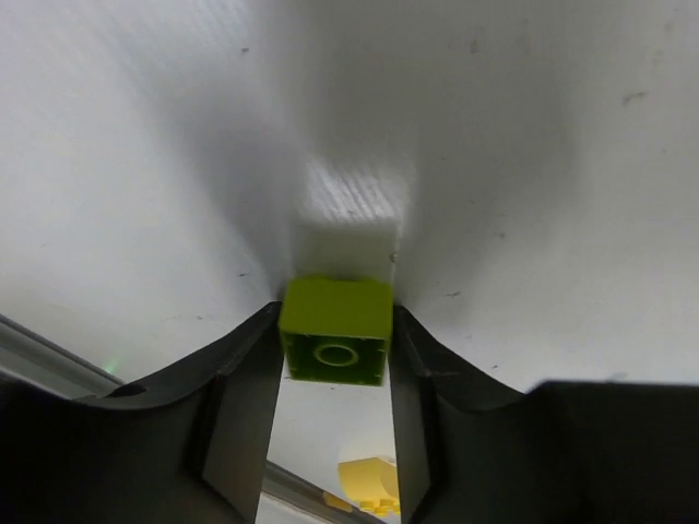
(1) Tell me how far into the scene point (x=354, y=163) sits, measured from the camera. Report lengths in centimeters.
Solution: Somewhere near 10.4 centimeters.
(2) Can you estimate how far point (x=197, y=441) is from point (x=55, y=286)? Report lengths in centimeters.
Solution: It's about 12.4 centimeters.
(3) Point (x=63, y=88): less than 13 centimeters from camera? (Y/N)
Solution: Y.
